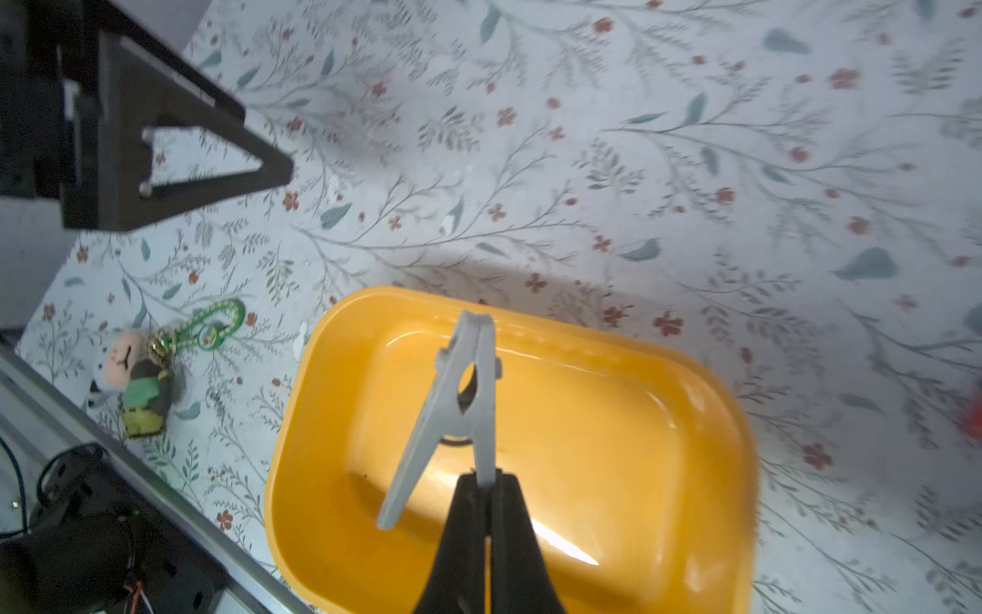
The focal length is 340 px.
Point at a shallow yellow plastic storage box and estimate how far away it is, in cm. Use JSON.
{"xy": [625, 440], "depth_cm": 22.3}
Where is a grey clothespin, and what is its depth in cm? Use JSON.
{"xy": [458, 414], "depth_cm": 8.7}
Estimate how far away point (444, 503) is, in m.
0.24
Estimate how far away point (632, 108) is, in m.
0.27
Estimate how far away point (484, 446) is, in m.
0.09
